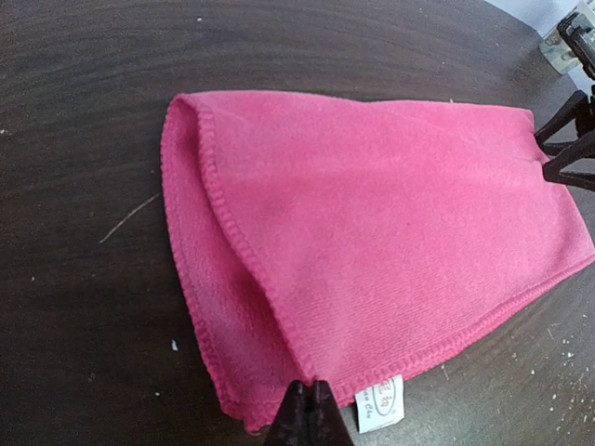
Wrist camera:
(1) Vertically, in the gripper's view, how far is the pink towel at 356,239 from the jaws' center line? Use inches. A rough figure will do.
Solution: Move 1 inch up.
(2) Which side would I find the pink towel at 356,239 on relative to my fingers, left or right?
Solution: It's right for the pink towel at 356,239.
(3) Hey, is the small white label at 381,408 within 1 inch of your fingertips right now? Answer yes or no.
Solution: no
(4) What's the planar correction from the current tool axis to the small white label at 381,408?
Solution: Move 3.3 cm right and 3.8 cm down.
